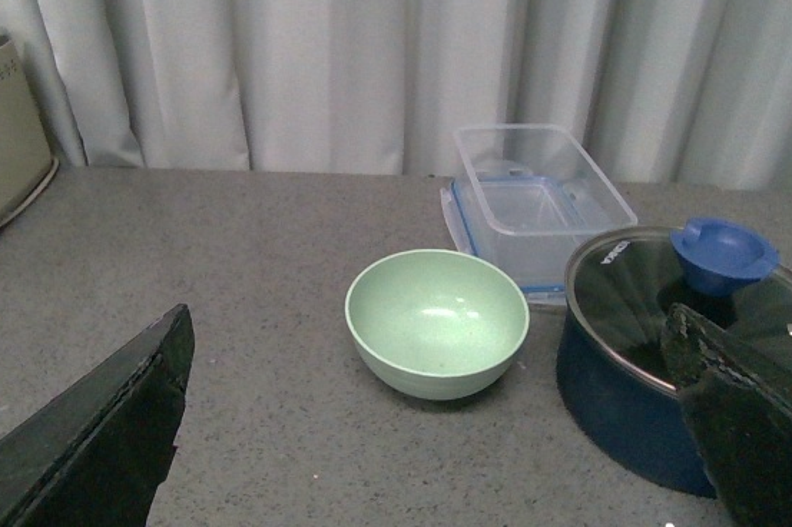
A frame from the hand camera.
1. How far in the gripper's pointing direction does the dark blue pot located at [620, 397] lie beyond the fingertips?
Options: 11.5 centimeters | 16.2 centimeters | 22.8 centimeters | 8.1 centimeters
16.2 centimeters
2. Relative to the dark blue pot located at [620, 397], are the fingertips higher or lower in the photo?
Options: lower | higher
higher
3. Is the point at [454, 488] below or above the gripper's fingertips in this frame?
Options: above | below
below
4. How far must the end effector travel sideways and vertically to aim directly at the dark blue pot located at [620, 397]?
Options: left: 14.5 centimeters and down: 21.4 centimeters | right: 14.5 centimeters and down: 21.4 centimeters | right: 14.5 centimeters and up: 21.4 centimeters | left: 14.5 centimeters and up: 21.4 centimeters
right: 14.5 centimeters and down: 21.4 centimeters
